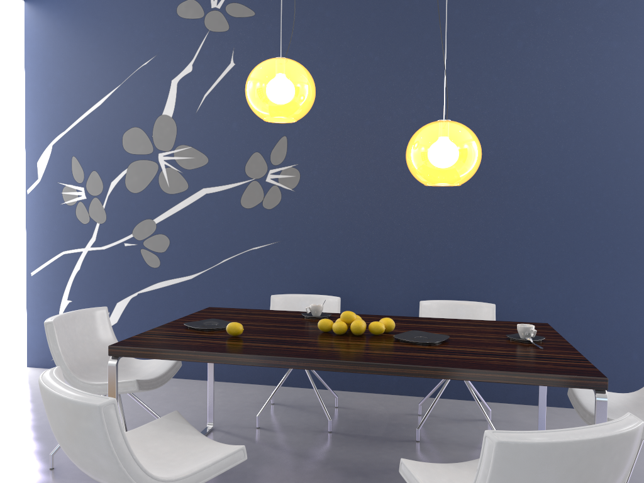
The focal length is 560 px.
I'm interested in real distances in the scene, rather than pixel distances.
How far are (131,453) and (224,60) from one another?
3.48m

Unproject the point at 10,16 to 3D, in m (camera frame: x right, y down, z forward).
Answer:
(-2.84, -2.05, 5.08)

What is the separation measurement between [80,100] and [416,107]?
2833mm

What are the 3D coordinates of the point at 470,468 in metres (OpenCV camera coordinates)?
(0.53, 0.81, 1.99)

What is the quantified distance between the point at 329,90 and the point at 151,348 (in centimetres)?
264

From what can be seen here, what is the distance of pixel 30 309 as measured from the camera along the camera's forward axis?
4.93 metres

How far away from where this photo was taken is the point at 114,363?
2.46 metres

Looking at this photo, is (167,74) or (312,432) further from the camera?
(167,74)

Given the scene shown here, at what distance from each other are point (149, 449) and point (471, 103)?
322cm

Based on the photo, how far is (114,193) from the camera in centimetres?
473

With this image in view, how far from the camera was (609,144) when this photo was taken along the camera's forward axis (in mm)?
3945

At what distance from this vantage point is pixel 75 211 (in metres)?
4.81

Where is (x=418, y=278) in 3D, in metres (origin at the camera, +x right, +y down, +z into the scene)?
(0.74, 0.28, 4.25)

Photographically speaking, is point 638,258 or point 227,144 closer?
point 638,258

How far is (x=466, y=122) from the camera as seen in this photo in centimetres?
413

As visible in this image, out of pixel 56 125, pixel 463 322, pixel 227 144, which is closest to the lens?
pixel 463 322

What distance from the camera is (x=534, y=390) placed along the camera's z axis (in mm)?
4109

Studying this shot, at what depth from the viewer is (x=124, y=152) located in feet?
15.4

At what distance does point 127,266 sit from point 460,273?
9.01 ft

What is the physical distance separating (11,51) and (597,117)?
5.00 metres

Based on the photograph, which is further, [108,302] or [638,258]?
[108,302]

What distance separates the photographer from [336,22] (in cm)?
430

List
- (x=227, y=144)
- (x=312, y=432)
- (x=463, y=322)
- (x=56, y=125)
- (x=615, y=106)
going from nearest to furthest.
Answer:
(x=463, y=322) → (x=312, y=432) → (x=615, y=106) → (x=227, y=144) → (x=56, y=125)
